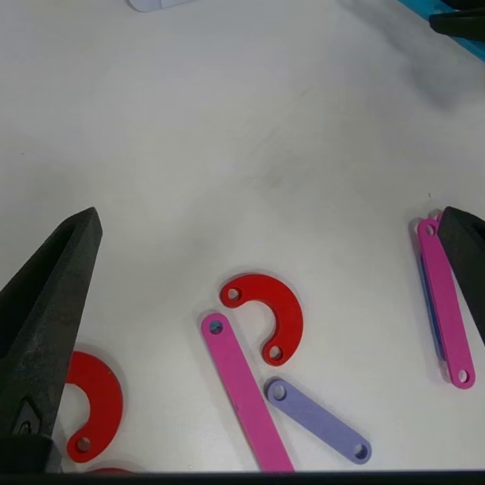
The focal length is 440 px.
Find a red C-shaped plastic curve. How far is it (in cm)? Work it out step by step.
Position in the image: (90, 376)
Endpoints: (93, 356), (94, 457)
Size in pixels = sqrt((94 - 93)^2 + (457 - 356)^2) = 101 px
True size: about 6.2 cm
Depth = focal length * true size / size in pixels = 440 * 6.2 / 101 = 27.0 cm
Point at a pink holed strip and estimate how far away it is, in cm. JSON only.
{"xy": [228, 358], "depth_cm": 29.4}
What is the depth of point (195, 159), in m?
0.328
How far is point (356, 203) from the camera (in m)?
0.345
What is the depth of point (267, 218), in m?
0.329
